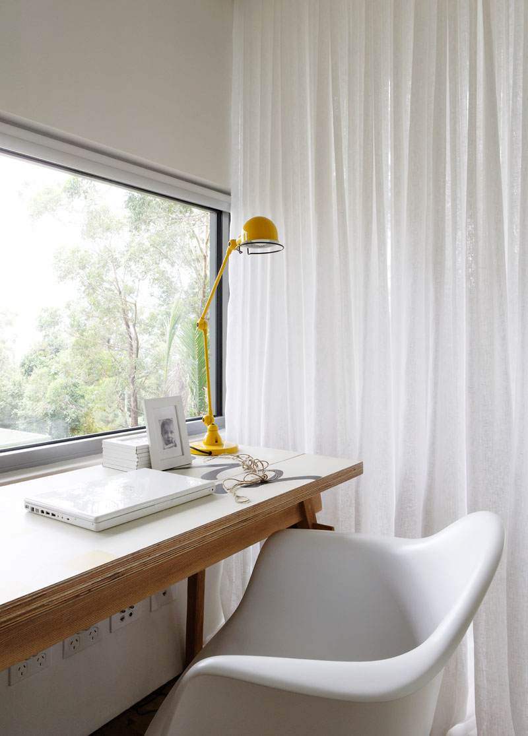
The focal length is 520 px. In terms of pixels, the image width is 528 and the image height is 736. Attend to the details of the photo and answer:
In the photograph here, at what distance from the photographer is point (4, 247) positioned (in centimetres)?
153

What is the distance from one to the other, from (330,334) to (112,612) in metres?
1.19

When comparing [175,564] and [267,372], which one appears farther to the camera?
[267,372]

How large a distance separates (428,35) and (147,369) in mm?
1402

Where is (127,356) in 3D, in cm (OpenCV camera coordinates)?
(-48, -4, 186)

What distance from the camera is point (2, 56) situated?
137 cm

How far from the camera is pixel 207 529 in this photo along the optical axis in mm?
1016

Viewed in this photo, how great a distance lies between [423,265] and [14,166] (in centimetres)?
124

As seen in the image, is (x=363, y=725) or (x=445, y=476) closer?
(x=363, y=725)

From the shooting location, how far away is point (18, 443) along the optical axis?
5.04 feet

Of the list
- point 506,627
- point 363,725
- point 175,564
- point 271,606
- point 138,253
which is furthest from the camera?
point 138,253

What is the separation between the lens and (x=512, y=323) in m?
1.44

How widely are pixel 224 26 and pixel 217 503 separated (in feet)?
6.34

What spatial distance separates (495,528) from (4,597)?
0.79 meters

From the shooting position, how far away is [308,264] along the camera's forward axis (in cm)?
189

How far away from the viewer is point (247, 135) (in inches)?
82.4

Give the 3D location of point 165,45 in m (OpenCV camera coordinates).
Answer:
(-0.35, -1.14, 1.85)

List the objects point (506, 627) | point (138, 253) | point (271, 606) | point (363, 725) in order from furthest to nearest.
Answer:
point (138, 253), point (506, 627), point (271, 606), point (363, 725)

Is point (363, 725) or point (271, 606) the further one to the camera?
point (271, 606)

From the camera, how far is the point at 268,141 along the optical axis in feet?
6.61

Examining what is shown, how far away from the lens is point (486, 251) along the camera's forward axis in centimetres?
145

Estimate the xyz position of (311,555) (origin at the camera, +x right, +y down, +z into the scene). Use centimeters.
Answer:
(11, 43, 120)

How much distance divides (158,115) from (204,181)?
304mm
